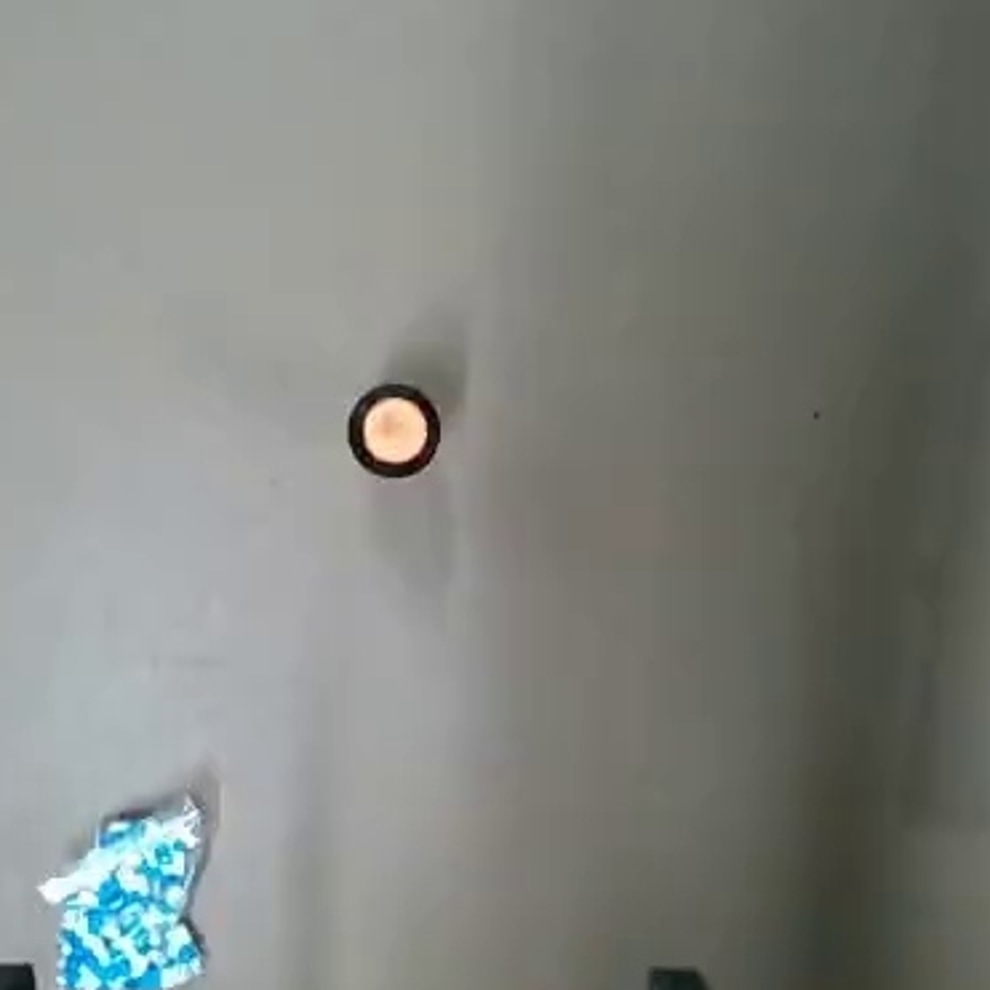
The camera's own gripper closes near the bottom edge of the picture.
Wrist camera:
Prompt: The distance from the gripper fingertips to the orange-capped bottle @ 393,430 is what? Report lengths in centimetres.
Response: 35.7

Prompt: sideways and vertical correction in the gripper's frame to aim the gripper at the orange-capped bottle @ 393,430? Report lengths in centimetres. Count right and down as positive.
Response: (-0.1, -11.0)

